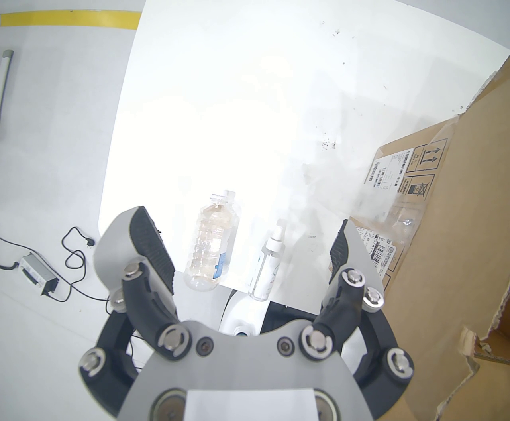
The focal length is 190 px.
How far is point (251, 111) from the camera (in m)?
0.337
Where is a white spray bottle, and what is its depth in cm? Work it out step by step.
Position in the image: (269, 265)
Opposite edges: (256, 300), (283, 219)
Span in pixels = √((283 − 256)² + (300 − 219)²) = 85 px
Physical span ≈ 15.4 cm
Depth = focal length × physical span / span in pixels = 190 × 15.4 / 85 = 34.4 cm
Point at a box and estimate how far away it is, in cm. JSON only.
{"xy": [438, 223], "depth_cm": 14.7}
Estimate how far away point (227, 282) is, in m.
0.384
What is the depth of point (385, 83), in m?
0.304
